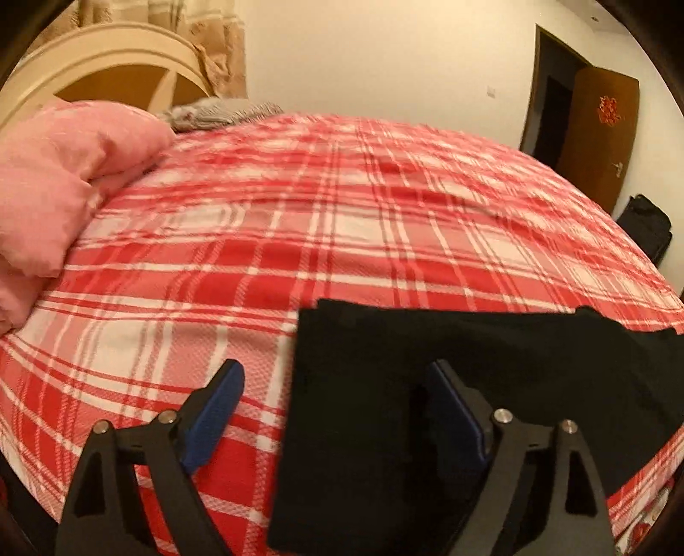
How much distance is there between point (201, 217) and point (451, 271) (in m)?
0.250

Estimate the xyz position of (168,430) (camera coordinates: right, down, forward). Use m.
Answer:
(-0.051, 0.043, 0.060)

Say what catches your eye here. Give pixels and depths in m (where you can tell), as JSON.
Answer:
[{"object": "black pants", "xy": [363, 399], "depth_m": 0.118}, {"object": "brown door", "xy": [599, 128]}, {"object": "red plaid bed", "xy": [342, 214], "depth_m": 0.262}, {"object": "cream headboard", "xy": [98, 64]}, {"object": "pink quilt", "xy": [56, 184]}]

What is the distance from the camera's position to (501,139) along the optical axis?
1785mm

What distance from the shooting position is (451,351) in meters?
0.134

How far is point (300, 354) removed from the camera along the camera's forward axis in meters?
0.136

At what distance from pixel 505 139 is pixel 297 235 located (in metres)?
2.668

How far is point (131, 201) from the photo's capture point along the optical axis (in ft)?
0.944

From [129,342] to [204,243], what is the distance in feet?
0.368

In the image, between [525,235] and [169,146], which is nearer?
[525,235]

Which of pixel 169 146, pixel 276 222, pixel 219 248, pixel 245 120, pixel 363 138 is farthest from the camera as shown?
pixel 245 120

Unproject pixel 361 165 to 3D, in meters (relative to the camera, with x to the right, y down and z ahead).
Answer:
(0.047, -0.213, 0.403)

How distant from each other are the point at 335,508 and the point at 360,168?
423mm

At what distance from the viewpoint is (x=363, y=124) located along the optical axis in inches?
34.02

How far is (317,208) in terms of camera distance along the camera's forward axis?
0.268m

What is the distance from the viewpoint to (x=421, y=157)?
0.487 m

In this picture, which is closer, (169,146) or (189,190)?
(189,190)

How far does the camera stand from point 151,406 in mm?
112
